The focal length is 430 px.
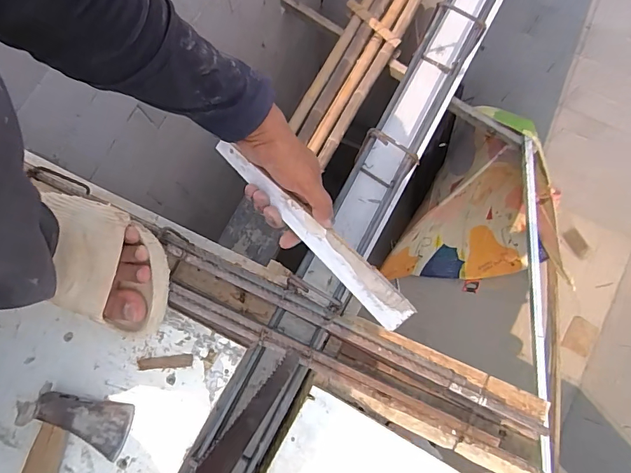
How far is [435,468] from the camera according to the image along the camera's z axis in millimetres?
472

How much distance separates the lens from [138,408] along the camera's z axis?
1.590 feet

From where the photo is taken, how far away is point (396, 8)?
83.68 inches

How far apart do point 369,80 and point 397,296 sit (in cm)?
191.3

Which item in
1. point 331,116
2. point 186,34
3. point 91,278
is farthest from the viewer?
point 331,116

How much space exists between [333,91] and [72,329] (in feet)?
6.10

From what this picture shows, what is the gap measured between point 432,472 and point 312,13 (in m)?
2.33

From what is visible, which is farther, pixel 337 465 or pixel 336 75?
pixel 336 75

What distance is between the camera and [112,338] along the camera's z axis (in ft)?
1.64

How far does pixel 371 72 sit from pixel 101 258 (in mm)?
1966

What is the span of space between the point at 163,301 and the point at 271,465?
21.7 cm

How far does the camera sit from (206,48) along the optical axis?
0.38 m

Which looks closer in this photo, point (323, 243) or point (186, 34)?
point (186, 34)

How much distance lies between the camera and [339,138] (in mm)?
2110

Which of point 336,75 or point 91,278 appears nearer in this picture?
point 91,278

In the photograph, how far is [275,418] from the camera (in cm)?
48.5

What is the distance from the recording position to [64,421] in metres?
0.46

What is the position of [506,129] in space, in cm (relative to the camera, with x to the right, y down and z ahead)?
(91.5, -51.5, 207.6)

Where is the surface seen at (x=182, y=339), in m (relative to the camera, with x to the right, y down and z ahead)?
(-0.152, 0.119, 0.496)

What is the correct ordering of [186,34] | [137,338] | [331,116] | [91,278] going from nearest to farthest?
[186,34], [91,278], [137,338], [331,116]

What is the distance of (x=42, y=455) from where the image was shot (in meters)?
0.45

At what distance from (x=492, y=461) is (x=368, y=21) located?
214.5 cm

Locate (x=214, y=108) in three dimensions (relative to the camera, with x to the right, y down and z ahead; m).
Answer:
(-0.095, -0.120, 0.406)
